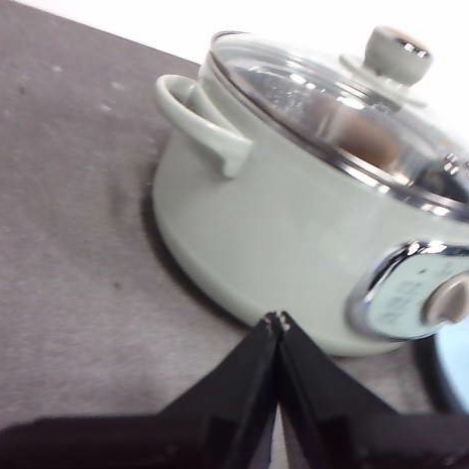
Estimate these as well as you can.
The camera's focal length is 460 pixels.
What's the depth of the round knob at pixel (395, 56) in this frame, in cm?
About 29.4 cm.
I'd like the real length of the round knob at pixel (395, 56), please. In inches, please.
About 1.7 in.
